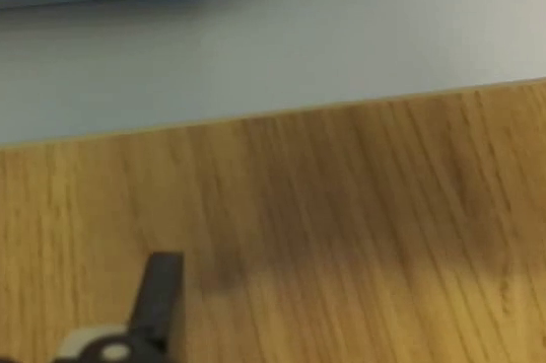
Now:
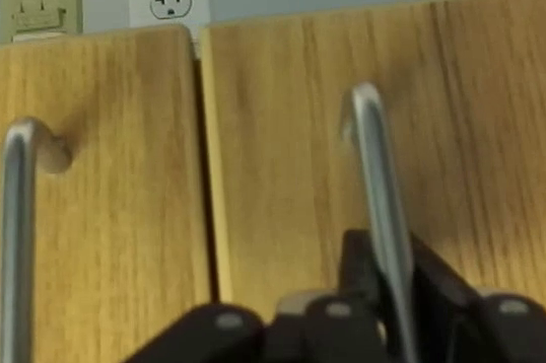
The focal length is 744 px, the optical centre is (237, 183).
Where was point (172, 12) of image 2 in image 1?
out of view
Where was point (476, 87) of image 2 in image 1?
[6, 238]
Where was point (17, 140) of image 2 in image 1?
moved
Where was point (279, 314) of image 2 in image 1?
on the gripper
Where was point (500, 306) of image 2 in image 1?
on the gripper
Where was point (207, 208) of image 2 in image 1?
out of view
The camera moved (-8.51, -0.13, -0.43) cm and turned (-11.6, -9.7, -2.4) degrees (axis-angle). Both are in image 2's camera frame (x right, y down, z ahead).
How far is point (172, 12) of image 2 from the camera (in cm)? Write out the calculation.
Match in image 1: out of view, so can't triangulate
Depth by eye: about 61.4 cm
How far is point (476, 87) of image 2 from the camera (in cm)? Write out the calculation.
Match in image 1: (6, 238)
Lens distortion: small
Corrected for the turn = (6, 238) rotated by (11.6, 9.7, 2.4) degrees = (139, 80)
Parallax in x = 139 - 476 = -337 px
Pixels from centre = 139 - 237 = -98 px
Depth = (focal length * move right - pixels from centre * move ahead) / parallax = (744 * (-8.51) - (-98) * (-0.43)) / (-337) = (-6331.44 - 42.14) / (-337) = -6373.58 / (-337) = 18.9 cm
